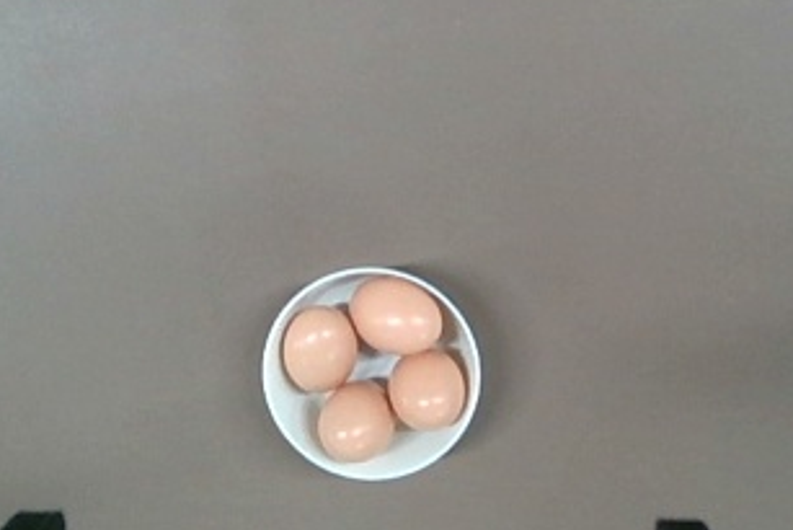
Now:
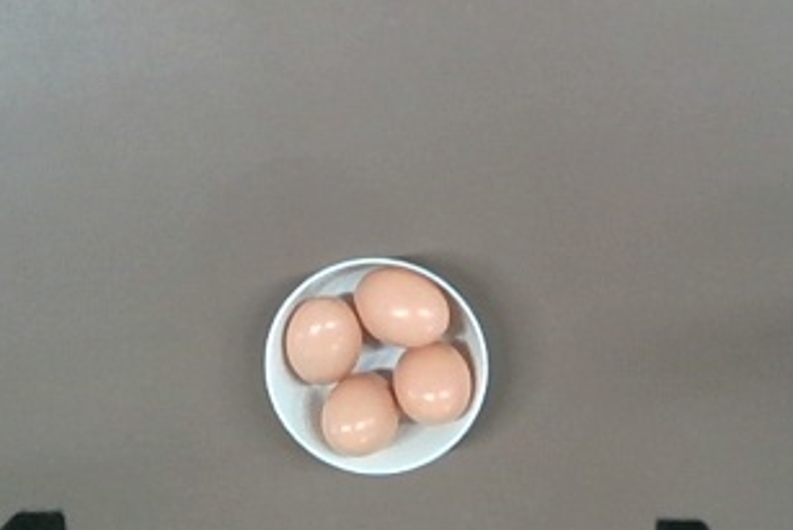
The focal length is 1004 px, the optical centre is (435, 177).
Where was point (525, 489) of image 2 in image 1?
[521, 494]
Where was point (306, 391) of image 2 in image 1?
[303, 399]
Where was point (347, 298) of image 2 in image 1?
[342, 308]
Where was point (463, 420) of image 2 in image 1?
[458, 425]
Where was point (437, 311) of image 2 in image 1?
[430, 319]
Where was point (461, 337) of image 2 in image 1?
[454, 344]
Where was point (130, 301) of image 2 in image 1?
[131, 314]
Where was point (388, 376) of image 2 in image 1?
[384, 383]
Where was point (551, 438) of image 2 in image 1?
[545, 443]
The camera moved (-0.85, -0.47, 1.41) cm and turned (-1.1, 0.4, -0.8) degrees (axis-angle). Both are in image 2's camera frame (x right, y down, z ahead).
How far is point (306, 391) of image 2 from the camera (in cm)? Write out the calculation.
Match in image 1: (303, 399)
Lens distortion: small
Without the rotation = (303, 399) rotated by (1.1, -0.4, 0.8) degrees = (293, 377)
Shift in y = 377 - 391 = -14 px
Pixels from centre = 377 - 177 = 200 px
Depth = (focal length * move down - pixels from centre * move ahead) / shift = (1004 * (-0.47) - 200 * 1.41) / (-14) = (-471.88 - 282) / (-14) = -753.88 / (-14) = 53.8 cm
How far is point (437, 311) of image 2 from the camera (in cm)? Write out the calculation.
Match in image 1: (430, 319)
Lens distortion: small
Without the rotation = (430, 319) rotated by (1.1, -0.4, 0.8) degrees = (421, 299)
Shift in x = 421 - 437 = -16 px
Pixels from centre = 421 - 435 = -14 px
Depth = (focal length * move right - pixels from centre * move ahead) / shift = (1004 * (-0.85) - (-14) * 1.41) / (-16) = (-853.4 - (-19.74)) / (-16) = -833.66 / (-16) = 52.1 cm
